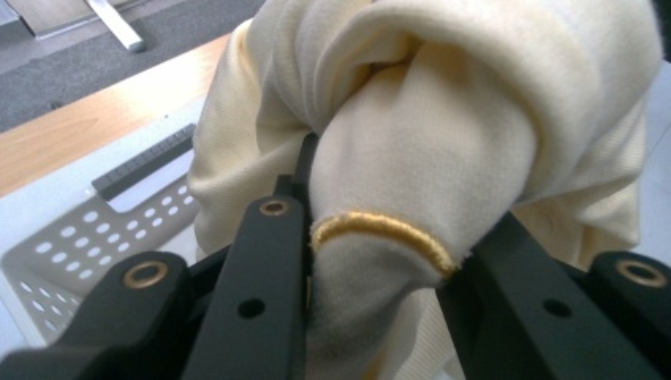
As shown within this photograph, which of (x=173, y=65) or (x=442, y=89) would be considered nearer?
(x=442, y=89)

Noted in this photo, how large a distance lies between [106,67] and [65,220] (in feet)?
4.277

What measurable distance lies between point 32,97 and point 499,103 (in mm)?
1504

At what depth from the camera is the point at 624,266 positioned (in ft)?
0.210

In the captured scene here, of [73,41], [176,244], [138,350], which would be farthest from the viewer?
[73,41]

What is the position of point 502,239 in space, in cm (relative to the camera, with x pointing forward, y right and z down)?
(7.1, 3.4, 1.0)

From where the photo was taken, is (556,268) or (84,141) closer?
(556,268)

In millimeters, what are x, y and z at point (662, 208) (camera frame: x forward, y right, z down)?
(366, 350, 19)

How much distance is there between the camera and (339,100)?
84 mm

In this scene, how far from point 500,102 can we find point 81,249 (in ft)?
0.890

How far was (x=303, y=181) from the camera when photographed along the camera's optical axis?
8.7cm

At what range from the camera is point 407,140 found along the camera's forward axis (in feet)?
0.212

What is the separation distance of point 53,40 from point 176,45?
0.432m

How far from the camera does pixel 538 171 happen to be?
6.7 centimetres

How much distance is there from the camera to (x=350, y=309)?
0.231ft

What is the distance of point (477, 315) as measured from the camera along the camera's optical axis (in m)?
0.067

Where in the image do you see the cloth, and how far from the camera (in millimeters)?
(420,167), 63 millimeters

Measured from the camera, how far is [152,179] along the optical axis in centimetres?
24.8
